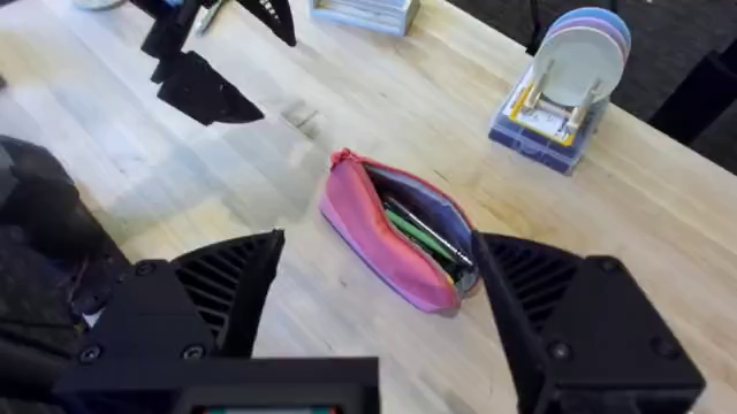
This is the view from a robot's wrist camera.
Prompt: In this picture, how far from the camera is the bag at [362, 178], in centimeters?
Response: 49.2

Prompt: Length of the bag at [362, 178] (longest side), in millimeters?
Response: 222

